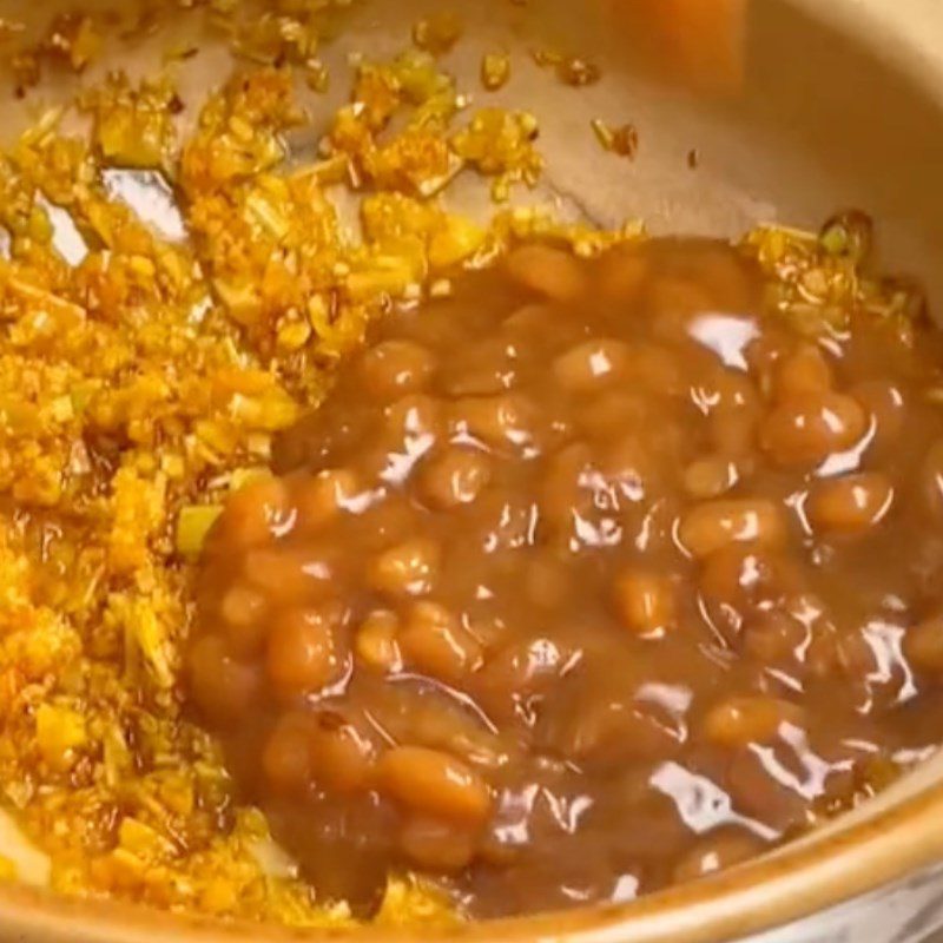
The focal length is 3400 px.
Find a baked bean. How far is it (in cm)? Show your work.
Pixel: (434, 784)
Opposite edges: (378, 762), (490, 809)
Size in the image = √((490 − 378)² + (809 − 762)²) = 121 px
Actual size ≈ 1.2 cm
Distance from the camera = focal length × actual size ÷ size in the image = 3400 × 1.2 ÷ 121 = 33.7 cm
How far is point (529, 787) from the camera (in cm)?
35.6
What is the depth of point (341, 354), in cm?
39.6
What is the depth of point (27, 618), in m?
0.375
